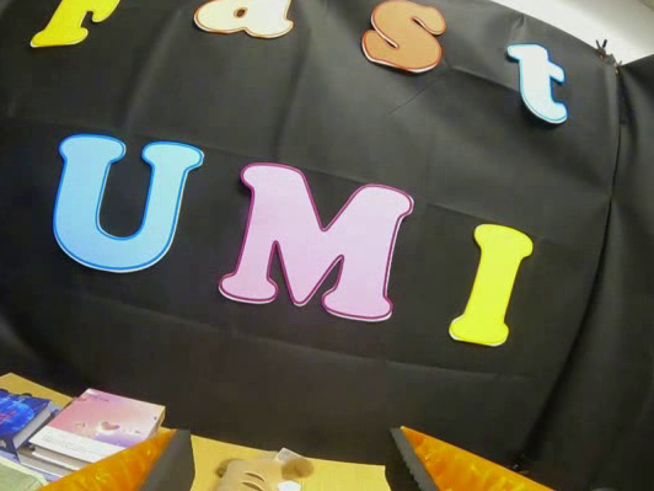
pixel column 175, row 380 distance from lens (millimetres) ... 775
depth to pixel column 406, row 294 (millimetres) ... 822
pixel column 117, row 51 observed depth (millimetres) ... 797
